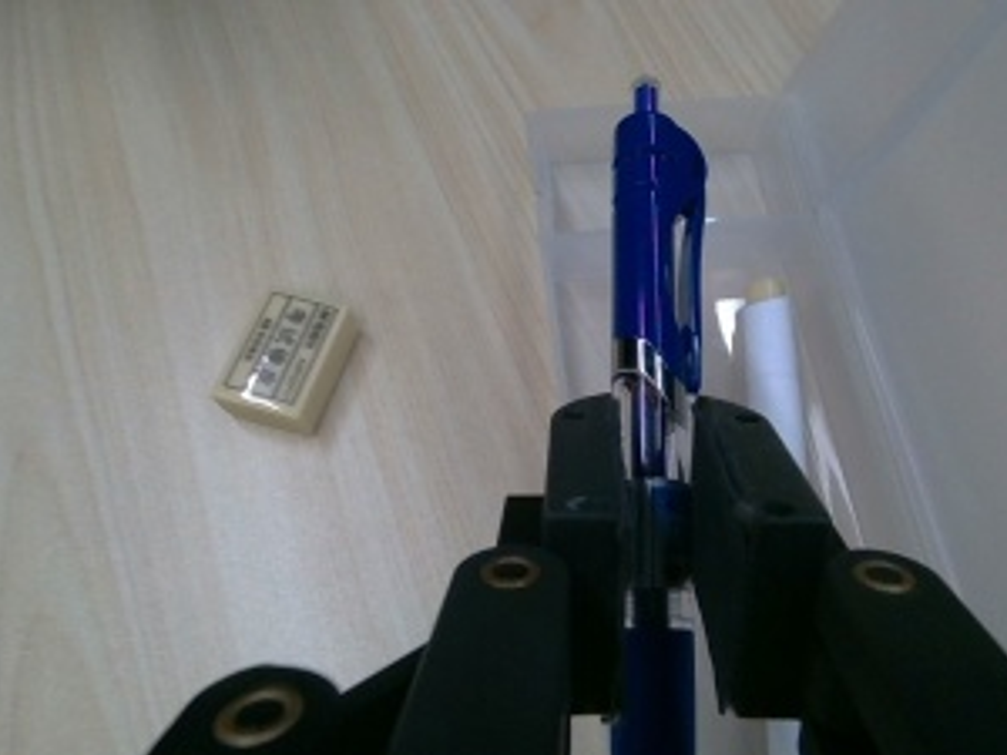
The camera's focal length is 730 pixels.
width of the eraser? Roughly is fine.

0.02 metres.

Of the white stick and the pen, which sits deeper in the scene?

The white stick.

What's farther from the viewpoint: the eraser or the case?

The eraser.

